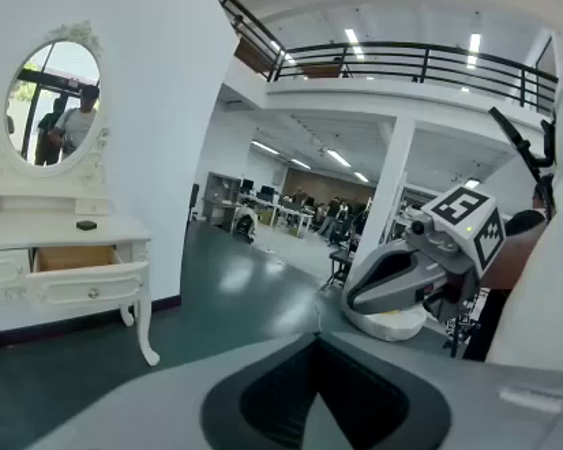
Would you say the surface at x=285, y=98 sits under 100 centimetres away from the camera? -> no
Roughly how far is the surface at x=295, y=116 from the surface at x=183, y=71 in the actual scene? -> Close to 3500 millimetres.
